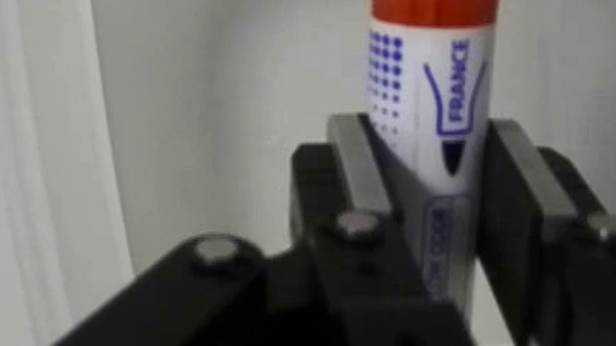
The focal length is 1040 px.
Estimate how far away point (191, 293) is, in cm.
11.4
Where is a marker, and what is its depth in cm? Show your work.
Pixel: (435, 4)
Edge pixels: (377, 134), (482, 142)
Apparent span = sqrt((482 - 377)^2 + (142 - 134)^2) = 105 px
Actual span ≈ 1.6 cm
Depth = focal length * actual span / apparent span = 1040 * 1.6 / 105 = 15.8 cm
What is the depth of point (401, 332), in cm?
10.3
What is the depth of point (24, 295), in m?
0.27
